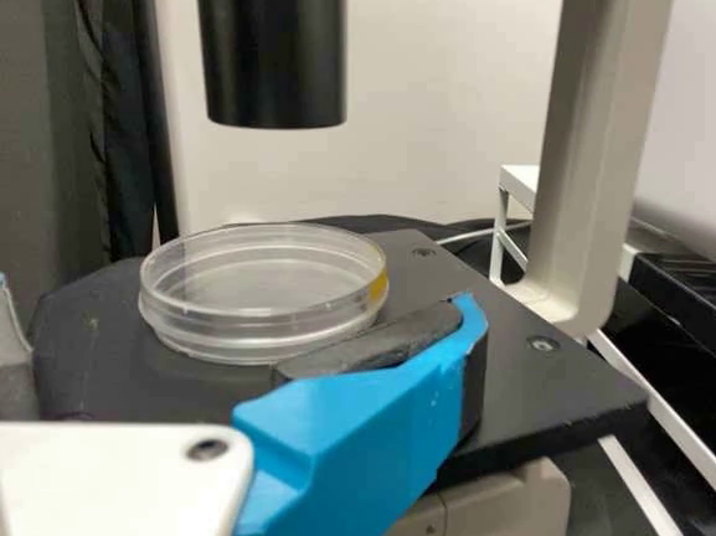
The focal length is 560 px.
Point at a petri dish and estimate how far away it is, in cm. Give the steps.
Location: (267, 294)
Edge pixels: (138, 294), (387, 294)
Size in pixels = 387 - 138 = 249 px
True size: about 9.0 cm
Depth = focal length * true size / size in pixels = 560 * 9.0 / 249 = 20.2 cm
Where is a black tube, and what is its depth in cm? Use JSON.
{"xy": [274, 46], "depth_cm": 15.5}
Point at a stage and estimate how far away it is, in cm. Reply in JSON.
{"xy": [534, 387], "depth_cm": 18.3}
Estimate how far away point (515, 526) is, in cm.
22.8
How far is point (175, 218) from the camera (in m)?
1.04
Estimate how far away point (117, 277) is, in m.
0.25
